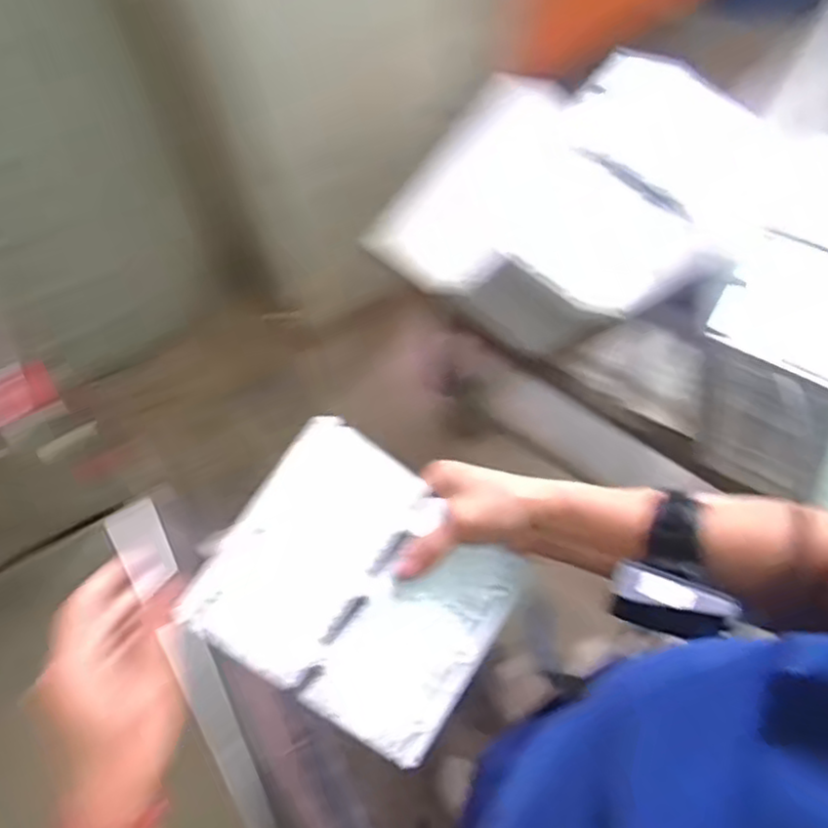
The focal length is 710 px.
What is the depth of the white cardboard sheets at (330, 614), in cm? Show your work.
Edge pixels: (242, 511), (480, 666)
Actual size ≈ 19.1 cm
Size in pixels = √((480 − 242)² + (666 − 511)²) = 284 px
Distance from the camera = focal length × actual size ÷ size in pixels = 710 × 19.1 ÷ 284 = 47.8 cm
